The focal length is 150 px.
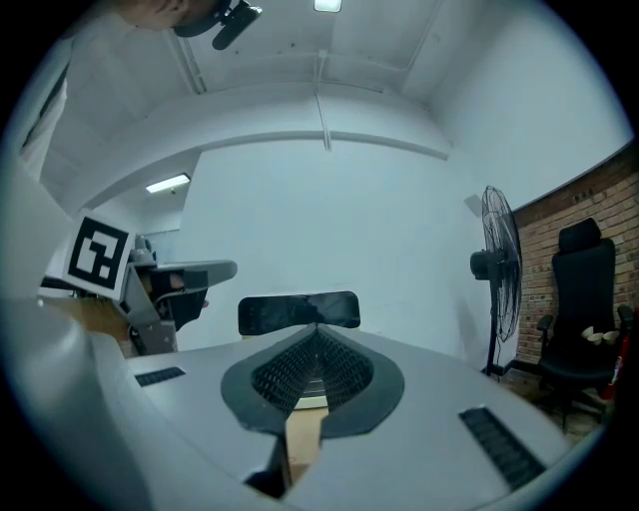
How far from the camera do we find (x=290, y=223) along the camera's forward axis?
82.3 cm

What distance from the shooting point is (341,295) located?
0.983 feet

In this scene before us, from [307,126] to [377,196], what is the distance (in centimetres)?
75.3

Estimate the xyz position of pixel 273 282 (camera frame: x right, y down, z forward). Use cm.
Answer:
(-24.3, 15.3, 75.0)

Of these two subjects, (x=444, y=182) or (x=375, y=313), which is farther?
(x=444, y=182)

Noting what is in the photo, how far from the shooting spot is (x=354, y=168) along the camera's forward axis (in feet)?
3.084

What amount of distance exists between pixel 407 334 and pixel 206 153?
190.7 centimetres

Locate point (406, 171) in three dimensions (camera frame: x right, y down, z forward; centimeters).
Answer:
(67.2, -63.7, 98.5)

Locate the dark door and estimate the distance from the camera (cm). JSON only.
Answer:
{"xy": [300, 312], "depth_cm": 28.3}

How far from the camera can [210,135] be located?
2.852 feet

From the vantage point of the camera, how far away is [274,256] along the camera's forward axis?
2.555 feet

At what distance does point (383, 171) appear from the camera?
37.79 inches

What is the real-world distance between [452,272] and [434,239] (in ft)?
0.908

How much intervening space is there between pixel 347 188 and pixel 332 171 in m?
0.159

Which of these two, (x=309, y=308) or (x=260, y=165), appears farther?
(x=260, y=165)

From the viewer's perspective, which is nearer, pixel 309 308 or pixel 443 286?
pixel 309 308

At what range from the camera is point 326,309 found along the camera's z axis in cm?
29.0

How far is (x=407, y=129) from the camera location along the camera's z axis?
3.370 ft
